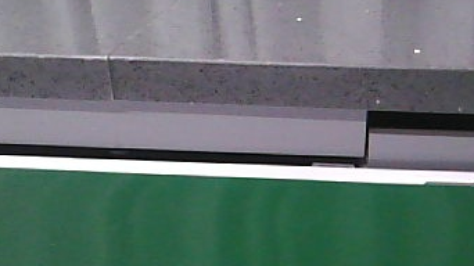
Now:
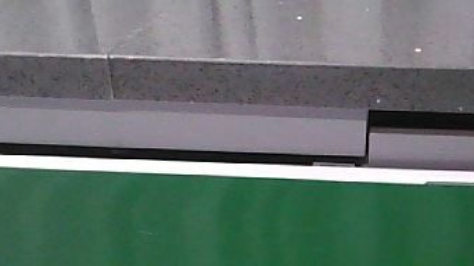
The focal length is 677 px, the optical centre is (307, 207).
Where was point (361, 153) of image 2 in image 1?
[360, 153]
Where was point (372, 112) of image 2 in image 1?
[371, 113]
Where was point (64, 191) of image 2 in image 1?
[64, 192]
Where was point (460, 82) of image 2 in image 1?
[460, 83]
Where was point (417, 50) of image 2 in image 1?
[417, 51]
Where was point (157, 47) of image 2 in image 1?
[157, 48]
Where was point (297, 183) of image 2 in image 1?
[296, 184]
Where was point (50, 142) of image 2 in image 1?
[50, 142]
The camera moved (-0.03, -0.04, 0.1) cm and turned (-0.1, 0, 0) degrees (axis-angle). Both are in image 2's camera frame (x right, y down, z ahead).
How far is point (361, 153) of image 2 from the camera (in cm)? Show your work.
Match in image 1: (360, 153)
Lens distortion: small
Without the rotation = (360, 153) rotated by (0.1, 0, 0) degrees = (360, 152)
Shift in x = 360 - 361 = -1 px, too small to triangulate
Depth ≈ 60.0 cm
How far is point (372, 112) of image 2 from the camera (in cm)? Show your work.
Match in image 1: (371, 113)
Lens distortion: small
Without the rotation = (371, 113) rotated by (0.1, 0, 0) degrees = (371, 112)
Shift in x = 371 - 372 = -1 px, too small to triangulate
Depth ≈ 58.8 cm
